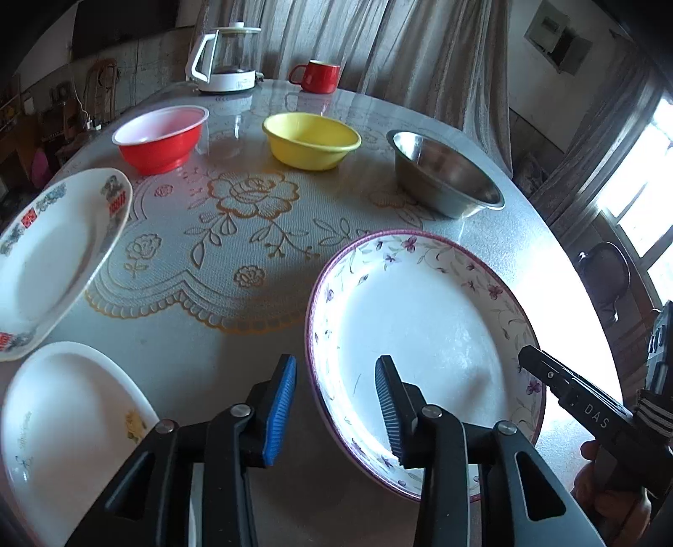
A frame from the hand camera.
Prompt: Find the distance between pixel (384, 505) and pixel (333, 102). I need it in inches. Number only.
Response: 26.3

Prompt: Please identify which of pixel (174, 402) and pixel (475, 195) is nearest the camera.
Response: pixel (174, 402)

Prompt: how far apart pixel (384, 469) and pixel (256, 349)
I need it in inches. Number only.
Response: 4.0

Prompt: Could you estimate how far pixel (256, 349) is from the camera in inches? Number only.
Response: 5.9

